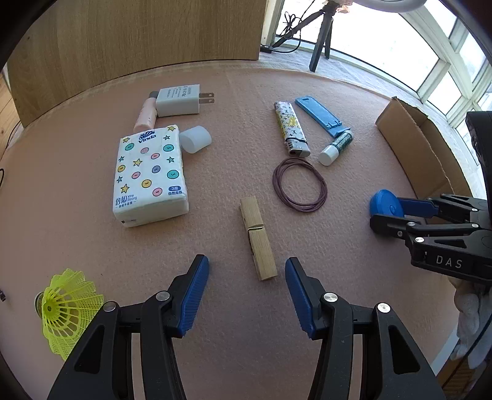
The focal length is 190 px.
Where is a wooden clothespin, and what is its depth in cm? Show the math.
Location: (251, 217)
Edge pixels: (247, 197), (268, 278)
Size in the image = √((268 − 247)² + (278 − 197)²) = 84 px
Real size ≈ 6.1 cm
Depth = focal length × real size ÷ size in the image = 190 × 6.1 ÷ 84 = 13.8 cm
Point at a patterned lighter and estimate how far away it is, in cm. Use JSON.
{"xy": [292, 134], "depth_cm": 17.3}
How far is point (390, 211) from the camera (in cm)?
15.0
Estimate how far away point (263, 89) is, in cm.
22.1
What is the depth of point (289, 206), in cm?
15.1
